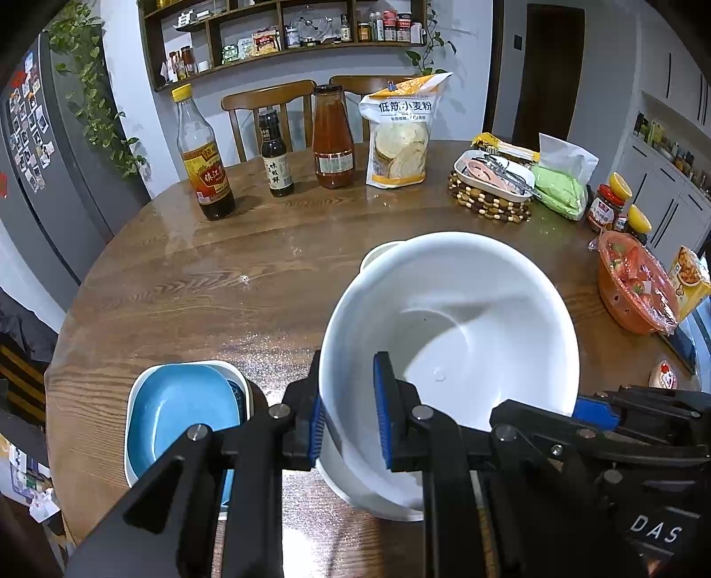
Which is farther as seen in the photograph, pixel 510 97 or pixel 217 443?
pixel 510 97

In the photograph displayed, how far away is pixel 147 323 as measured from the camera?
0.931 ft

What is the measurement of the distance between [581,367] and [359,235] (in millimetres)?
331

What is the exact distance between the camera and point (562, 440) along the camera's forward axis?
0.217ft

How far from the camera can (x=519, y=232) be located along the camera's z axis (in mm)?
371

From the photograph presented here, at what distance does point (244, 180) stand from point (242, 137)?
831 millimetres

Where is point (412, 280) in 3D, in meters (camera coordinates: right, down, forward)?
(0.026, -0.005, 0.126)

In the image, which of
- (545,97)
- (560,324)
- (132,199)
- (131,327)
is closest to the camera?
(560,324)

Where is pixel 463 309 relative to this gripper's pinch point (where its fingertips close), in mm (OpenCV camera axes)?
(58, -25, 8)

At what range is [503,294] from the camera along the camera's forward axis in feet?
0.400

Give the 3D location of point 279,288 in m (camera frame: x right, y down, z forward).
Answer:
(-0.091, -0.003, 0.314)

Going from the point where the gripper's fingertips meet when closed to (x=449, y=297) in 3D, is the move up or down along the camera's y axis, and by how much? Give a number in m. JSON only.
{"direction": "up", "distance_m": 0.031}

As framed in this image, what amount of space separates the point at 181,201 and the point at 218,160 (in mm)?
210

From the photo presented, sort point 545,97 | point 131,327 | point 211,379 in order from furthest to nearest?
point 545,97 → point 131,327 → point 211,379

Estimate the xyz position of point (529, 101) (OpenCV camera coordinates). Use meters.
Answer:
(2.027, -2.212, 2.125)

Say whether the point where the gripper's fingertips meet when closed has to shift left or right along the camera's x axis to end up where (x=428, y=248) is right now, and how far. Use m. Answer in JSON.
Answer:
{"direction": "right", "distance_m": 0.031}

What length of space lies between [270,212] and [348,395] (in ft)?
1.271

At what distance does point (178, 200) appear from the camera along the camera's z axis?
497 millimetres

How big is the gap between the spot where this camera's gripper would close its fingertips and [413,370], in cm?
3.1

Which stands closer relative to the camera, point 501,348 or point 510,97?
point 501,348

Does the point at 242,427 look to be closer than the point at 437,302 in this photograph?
Yes

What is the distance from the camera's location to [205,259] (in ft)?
1.169

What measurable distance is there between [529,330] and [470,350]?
0.036 meters

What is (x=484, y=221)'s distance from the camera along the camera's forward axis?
15.22 inches

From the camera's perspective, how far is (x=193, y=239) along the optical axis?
1.280ft

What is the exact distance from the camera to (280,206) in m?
0.431

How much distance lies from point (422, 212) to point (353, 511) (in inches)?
15.51
